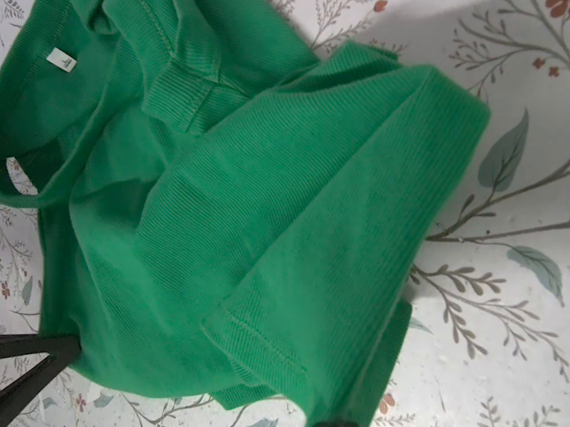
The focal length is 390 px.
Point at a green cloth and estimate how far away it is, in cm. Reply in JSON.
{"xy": [243, 175], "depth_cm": 19.2}
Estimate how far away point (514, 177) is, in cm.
16.0
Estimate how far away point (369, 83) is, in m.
0.164
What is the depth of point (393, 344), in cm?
17.7
